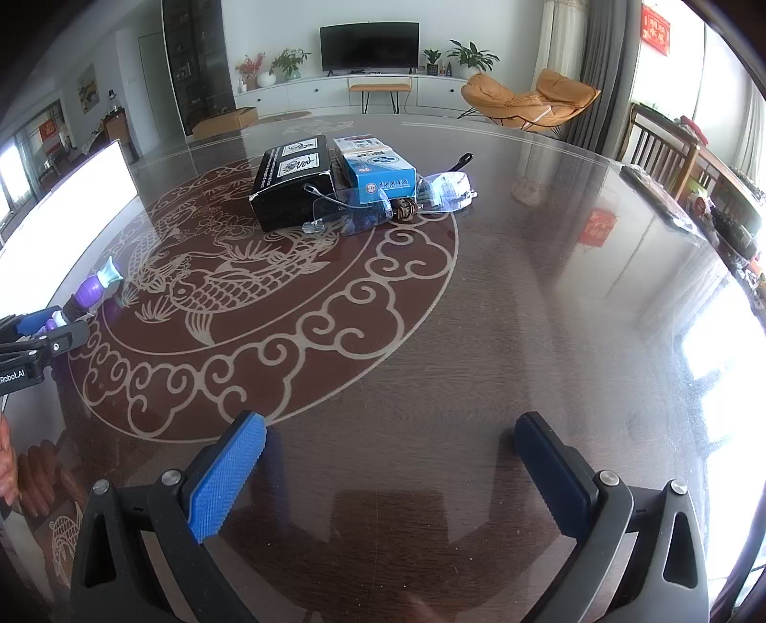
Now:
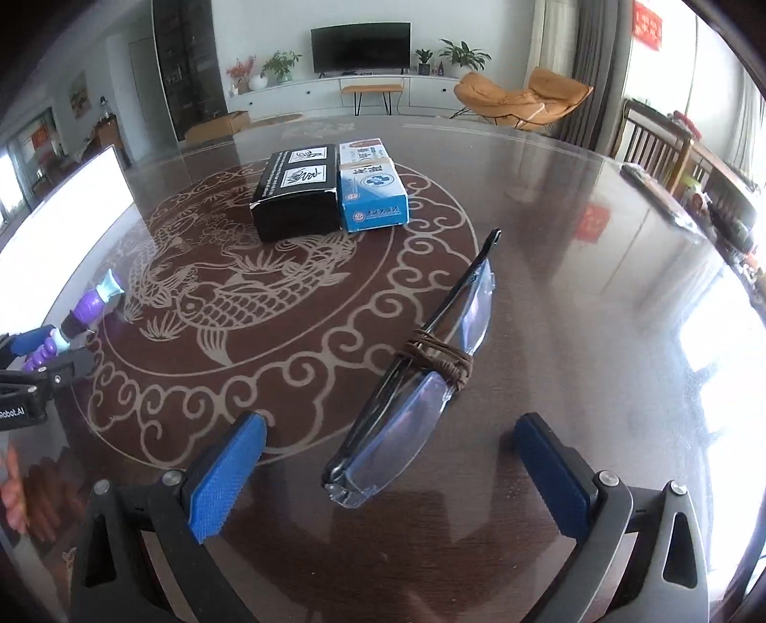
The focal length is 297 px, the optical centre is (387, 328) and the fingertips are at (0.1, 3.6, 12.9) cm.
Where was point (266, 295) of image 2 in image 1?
[250, 281]
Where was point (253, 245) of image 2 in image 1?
[244, 236]
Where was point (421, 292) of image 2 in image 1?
[396, 280]
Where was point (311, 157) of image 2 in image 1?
[304, 148]
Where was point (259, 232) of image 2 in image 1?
[258, 221]
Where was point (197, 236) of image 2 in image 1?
[193, 227]
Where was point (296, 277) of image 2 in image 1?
[279, 265]
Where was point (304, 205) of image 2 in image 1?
[293, 196]
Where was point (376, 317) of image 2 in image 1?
[349, 303]
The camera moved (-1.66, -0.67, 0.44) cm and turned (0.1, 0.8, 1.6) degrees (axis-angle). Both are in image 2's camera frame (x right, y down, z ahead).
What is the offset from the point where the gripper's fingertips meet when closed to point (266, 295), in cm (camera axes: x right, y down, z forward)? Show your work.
Match in image 1: (250, 281)
Lens distortion: too large to triangulate
Depth by eye ≈ 16.2 cm
Right of the camera ≈ -7.0 cm
Down from the camera ≈ -1.9 cm
Offset = (right, down, depth) - fingertips = (-7.0, -1.9, 16.2) - (0.1, 3.6, 12.9) = (-7.1, -5.5, 3.3) cm
If I closed now, would that point be between the fingertips? no
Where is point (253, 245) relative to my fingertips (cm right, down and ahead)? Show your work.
Match in image 1: (244, 236)
Lens distortion: too large to triangulate
Depth by eye ≈ 19.4 cm
Right of the camera ≈ -9.7 cm
Down from the camera ≈ -6.0 cm
Offset = (right, down, depth) - fingertips = (-9.7, -6.0, 19.4) - (0.1, 3.6, 12.9) = (-9.8, -9.6, 6.5) cm
If I closed now, would that point be between the fingertips? no
